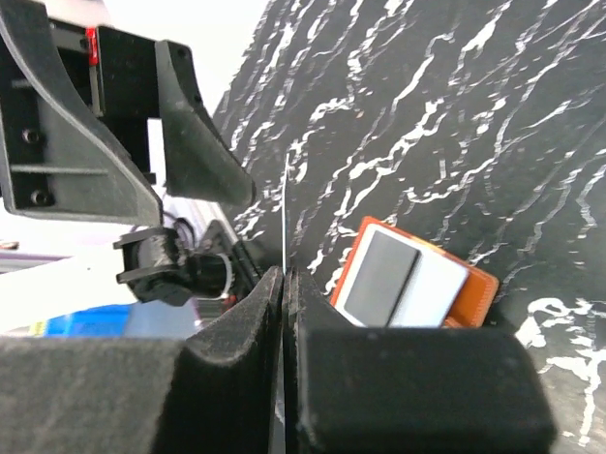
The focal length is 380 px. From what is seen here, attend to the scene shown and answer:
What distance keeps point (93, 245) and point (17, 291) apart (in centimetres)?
34.1

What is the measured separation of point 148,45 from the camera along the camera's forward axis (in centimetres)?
23.7

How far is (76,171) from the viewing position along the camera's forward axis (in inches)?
7.00

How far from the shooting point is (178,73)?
0.777 ft

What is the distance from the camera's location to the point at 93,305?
0.44m

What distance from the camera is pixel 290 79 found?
519mm

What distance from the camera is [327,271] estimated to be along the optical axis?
413 millimetres

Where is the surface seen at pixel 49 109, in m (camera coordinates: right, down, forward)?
(-0.121, -0.056, 0.182)

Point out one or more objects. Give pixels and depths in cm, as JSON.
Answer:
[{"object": "dark card", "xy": [378, 276], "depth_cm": 34.9}, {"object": "holder", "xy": [422, 284], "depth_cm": 31.0}]

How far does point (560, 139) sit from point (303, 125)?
0.29m

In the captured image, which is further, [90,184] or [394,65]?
[394,65]

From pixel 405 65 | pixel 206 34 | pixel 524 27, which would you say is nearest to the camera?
pixel 524 27

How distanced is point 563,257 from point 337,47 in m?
0.34

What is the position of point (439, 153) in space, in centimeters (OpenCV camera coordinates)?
(12.2, -6.5, 33.7)

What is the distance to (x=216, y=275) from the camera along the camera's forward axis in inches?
19.68

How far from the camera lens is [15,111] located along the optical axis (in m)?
0.17

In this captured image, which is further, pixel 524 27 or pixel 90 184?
pixel 524 27

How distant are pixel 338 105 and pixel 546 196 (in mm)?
248
